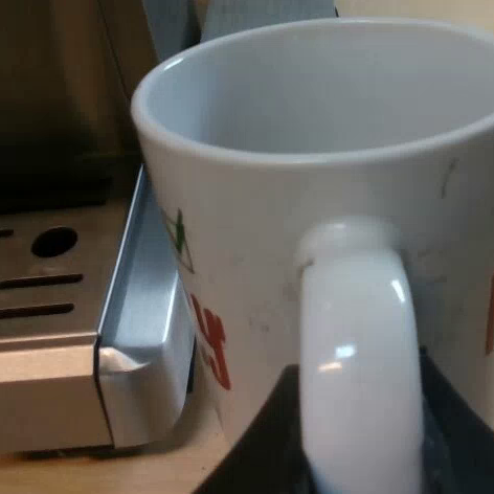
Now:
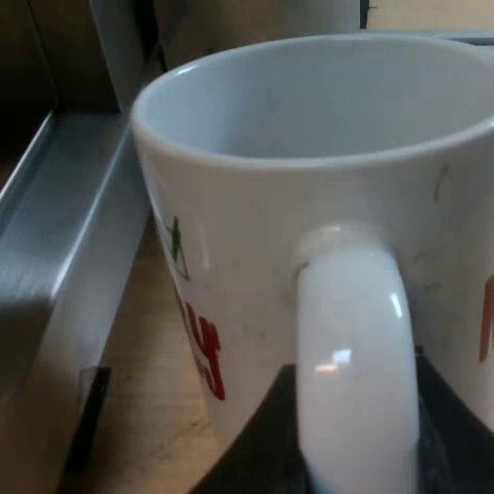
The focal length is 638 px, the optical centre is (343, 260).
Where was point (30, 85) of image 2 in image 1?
[127, 148]
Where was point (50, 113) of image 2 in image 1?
[143, 166]
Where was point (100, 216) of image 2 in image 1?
hidden
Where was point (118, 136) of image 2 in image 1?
hidden
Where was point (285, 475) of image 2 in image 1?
on the gripper
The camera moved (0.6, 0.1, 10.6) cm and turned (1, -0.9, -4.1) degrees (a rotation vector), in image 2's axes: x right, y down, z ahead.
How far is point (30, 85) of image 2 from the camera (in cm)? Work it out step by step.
In image 1: (127, 148)
Lens distortion: small
Without the rotation = (127, 148) rotated by (-1, 0.9, 4.1) degrees = (147, 145)
Parallax in x = 147 - 30 = 117 px
Pixels from centre = 147 - 343 = -196 px
Depth = (focal length * move right - pixels from centre * move ahead) / parallax = (638 * 0.6 - (-196) * 10.6) / 117 = (382.8 - (-2077.6)) / 117 = 2460.4 / 117 = 21.0 cm
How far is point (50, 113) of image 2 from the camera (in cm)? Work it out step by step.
In image 1: (143, 166)
Lens distortion: small
Without the rotation = (143, 166) rotated by (-1, 0.9, 4.1) degrees = (161, 164)
Parallax in x = 161 - 50 = 111 px
Pixels from centre = 161 - 343 = -182 px
Depth = (focal length * move right - pixels from centre * move ahead) / parallax = (638 * 0.6 - (-182) * 10.6) / 111 = (382.8 - (-1929.2)) / 111 = 2312 / 111 = 20.8 cm
